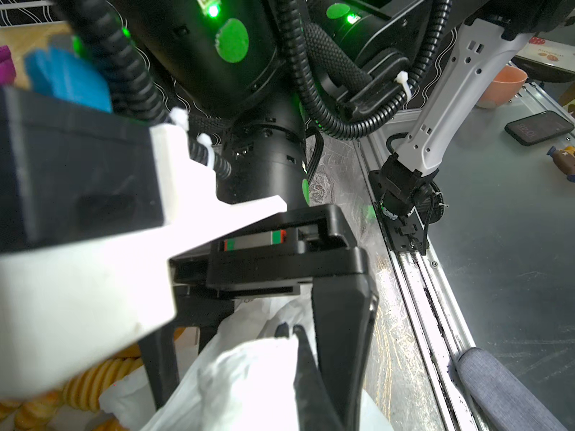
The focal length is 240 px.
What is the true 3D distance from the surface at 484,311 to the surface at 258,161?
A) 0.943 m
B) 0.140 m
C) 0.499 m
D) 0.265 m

C

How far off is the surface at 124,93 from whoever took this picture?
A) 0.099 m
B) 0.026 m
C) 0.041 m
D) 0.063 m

D

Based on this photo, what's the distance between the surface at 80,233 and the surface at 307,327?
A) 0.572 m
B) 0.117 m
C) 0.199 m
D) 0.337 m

B

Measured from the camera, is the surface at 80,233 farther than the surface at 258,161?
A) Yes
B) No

B

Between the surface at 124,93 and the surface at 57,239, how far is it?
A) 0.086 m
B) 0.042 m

B

